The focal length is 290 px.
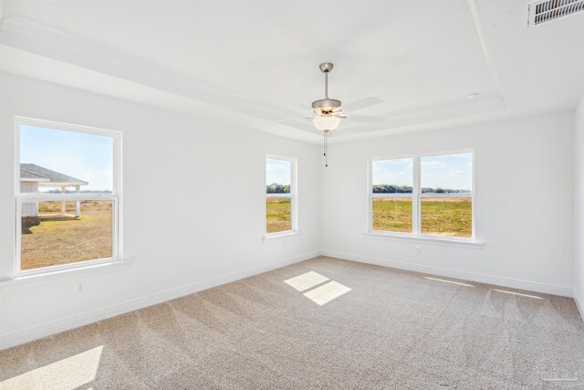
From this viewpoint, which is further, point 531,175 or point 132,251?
point 531,175

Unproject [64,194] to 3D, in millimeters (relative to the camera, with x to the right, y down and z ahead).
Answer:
(-2336, -9, 3016)

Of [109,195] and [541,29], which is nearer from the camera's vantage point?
[541,29]

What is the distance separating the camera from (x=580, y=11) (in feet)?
5.74

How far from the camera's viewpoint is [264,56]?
8.61 ft

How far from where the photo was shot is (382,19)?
6.83 ft

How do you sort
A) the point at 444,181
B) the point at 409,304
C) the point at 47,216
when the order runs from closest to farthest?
the point at 47,216 → the point at 409,304 → the point at 444,181

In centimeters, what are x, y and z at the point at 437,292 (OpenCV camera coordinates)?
(201, 135, 405)

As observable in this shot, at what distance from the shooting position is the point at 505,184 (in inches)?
168

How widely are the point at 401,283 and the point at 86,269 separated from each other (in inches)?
161

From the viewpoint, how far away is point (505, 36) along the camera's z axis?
204cm

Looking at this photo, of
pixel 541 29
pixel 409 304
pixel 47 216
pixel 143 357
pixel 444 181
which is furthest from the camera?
pixel 444 181

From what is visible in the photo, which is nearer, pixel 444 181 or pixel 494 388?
pixel 494 388

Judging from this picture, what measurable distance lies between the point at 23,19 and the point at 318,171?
5.00 m

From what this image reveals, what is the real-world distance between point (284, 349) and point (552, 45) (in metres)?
3.21

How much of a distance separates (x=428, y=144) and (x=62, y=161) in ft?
16.7

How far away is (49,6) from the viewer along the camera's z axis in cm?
197

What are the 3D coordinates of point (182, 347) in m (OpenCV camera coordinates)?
(-0.98, 1.38, 2.65)

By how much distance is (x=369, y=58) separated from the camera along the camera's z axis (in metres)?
2.67

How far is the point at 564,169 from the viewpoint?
152 inches

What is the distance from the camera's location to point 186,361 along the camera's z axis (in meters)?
2.45

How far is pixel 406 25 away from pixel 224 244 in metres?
3.59

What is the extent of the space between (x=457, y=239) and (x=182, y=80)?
181 inches
